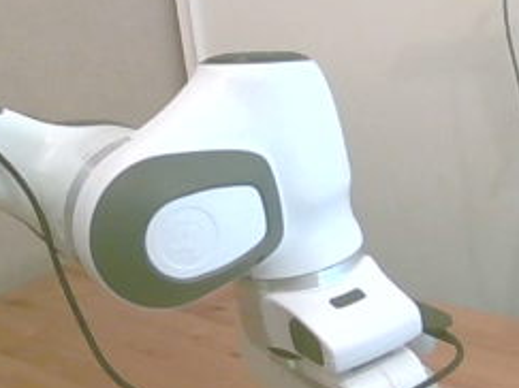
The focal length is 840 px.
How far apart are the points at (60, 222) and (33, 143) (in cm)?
6.2
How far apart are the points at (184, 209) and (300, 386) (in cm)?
18.1
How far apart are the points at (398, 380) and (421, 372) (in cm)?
1.6
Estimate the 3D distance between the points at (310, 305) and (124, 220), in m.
0.13
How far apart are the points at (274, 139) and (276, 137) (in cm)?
0.2
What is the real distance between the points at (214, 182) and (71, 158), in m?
0.11
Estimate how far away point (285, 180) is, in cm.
47.9
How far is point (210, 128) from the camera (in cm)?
46.4
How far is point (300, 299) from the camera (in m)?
0.49
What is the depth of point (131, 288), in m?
0.44
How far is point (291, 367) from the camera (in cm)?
55.8
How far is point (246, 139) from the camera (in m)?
0.47
